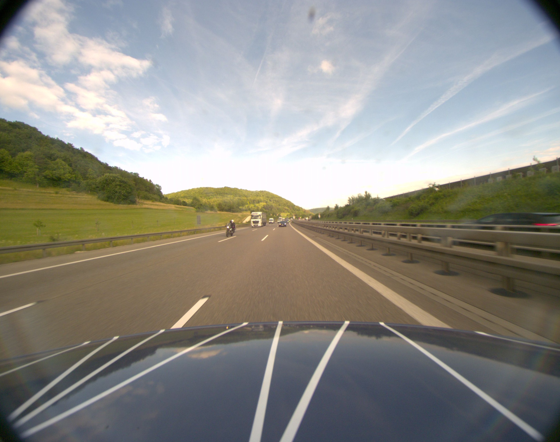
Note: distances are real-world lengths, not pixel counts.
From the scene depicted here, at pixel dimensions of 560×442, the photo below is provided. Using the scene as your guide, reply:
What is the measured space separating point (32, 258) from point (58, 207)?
8573 centimetres

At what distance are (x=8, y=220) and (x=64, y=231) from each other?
19.6 m

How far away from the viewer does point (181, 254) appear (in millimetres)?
10446

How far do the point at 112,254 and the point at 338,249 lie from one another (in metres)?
12.8

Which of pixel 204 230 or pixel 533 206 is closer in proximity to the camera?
pixel 533 206

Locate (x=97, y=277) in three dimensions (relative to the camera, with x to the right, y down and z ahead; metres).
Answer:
(-6.04, 1.79, 6.47)

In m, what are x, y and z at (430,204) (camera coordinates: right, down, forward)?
(28.91, -3.65, 38.01)

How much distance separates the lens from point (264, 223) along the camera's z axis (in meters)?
59.7

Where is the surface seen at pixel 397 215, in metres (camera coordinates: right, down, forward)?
(27.66, -1.86, 46.62)

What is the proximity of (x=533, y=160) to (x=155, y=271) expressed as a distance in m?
42.1

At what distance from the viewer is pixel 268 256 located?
910cm

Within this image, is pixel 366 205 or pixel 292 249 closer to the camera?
pixel 292 249

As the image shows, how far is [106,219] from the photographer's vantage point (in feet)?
209

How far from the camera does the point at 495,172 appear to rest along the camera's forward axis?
104 ft

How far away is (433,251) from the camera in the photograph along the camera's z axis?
835 centimetres

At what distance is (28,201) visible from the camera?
69.5m

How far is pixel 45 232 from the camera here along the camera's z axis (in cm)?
3670

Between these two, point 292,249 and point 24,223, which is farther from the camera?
point 24,223

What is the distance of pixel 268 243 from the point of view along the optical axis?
46.2ft

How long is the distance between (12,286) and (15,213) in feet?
258

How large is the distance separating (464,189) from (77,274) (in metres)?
48.5

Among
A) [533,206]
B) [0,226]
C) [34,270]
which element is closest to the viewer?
[34,270]

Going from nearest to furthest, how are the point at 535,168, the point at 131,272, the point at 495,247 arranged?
the point at 495,247
the point at 131,272
the point at 535,168
